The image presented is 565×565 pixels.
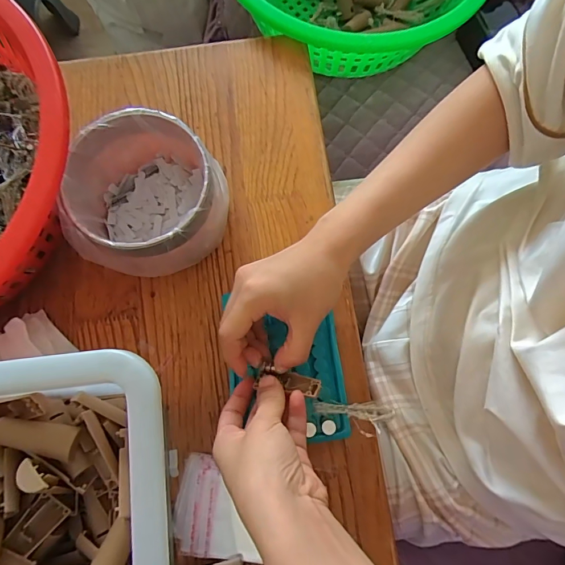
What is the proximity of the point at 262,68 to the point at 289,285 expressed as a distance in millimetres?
268

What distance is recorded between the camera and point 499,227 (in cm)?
34.7

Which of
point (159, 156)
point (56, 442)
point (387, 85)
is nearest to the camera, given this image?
point (56, 442)

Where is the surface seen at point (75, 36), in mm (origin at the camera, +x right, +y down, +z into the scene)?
(-546, -648, 1059)

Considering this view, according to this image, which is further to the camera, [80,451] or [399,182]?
[399,182]

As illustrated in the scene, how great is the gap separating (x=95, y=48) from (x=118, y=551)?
4.116 feet

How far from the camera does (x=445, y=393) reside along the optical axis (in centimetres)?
35.2

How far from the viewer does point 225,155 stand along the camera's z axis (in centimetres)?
40.3

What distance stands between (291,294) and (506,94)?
0.213 metres

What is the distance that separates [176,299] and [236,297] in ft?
0.347

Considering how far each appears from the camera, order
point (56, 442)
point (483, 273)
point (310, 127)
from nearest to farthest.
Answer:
point (56, 442)
point (483, 273)
point (310, 127)

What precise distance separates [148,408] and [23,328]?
166 mm

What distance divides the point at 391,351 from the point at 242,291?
17.4 cm

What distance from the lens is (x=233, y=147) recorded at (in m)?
0.406

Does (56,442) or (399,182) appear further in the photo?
(399,182)

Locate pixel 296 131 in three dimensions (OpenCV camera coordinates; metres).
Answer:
(0.014, -0.154, 0.409)

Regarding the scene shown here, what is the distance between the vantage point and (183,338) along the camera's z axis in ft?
1.188

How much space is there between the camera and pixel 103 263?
0.332 meters

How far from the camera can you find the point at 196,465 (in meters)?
0.332

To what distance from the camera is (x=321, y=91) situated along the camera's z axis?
53.8 cm

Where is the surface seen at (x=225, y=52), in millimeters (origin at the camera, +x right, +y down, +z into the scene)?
(-61, -245, 427)

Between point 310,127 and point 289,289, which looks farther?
point 310,127

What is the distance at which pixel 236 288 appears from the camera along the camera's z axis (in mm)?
293
